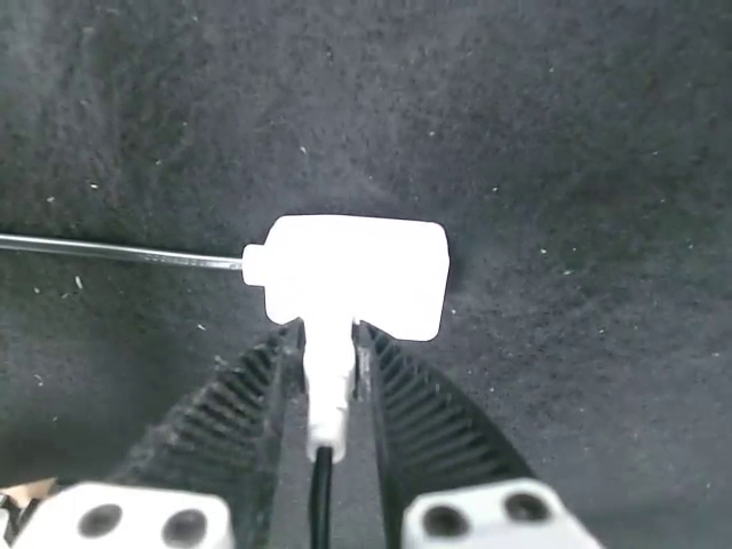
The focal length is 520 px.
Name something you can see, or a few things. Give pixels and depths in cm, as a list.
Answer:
- white outlet block [356,275]: 13.7 cm
- white two-prong plug [329,390]: 12.1 cm

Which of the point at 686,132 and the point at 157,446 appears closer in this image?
the point at 157,446

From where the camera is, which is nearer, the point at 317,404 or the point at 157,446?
the point at 157,446

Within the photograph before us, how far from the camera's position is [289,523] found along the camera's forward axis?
0.228m

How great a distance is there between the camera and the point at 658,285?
0.154 meters

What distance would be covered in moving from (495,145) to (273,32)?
0.198 ft

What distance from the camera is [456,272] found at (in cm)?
15.4

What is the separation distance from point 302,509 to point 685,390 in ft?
0.509

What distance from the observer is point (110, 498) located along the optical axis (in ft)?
0.249

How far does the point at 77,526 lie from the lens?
0.071m

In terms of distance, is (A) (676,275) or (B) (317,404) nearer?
(B) (317,404)

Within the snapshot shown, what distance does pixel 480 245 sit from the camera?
14.9cm

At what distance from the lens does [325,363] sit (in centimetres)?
12.4

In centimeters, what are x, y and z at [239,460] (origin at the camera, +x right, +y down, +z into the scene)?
(-2.0, 3.2, 8.5)

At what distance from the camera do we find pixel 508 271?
15.4 cm

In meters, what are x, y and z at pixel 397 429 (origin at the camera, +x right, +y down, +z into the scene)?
(0.007, 0.029, 0.093)

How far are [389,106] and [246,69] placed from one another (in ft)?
0.116

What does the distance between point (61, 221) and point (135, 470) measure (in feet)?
0.311
